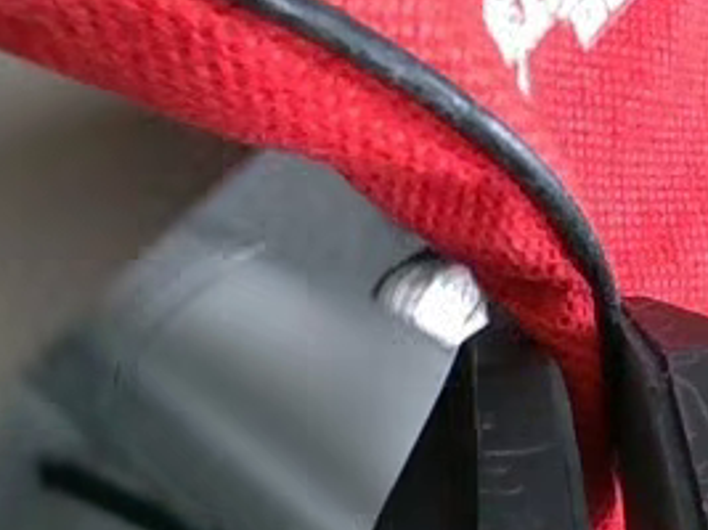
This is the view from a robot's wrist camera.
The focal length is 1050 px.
Q1. Estimate the depth separation of the spot at column 656, row 245 relative to the spot at column 563, row 449. In cm, please.
A1. About 5.1 cm

Q2. Which of the spot at column 494, row 149 and the spot at column 544, row 72 is the camera farther from?
A2. The spot at column 544, row 72

Q3. The spot at column 690, row 271 or the spot at column 534, row 242, which one's closer?
A3. The spot at column 534, row 242

Q4. In this picture, how far from the camera is the spot at column 693, row 443 (cm)?
A4. About 6.8 cm

Q5. Give the 3D distance separating the spot at column 534, row 242 and the spot at column 563, row 449. In cm, please.
A5. About 1.5 cm

Q6. How much distance lies between the spot at column 690, row 271 and the spot at column 494, row 149, point to point (cm)?
A6. About 6.2 cm

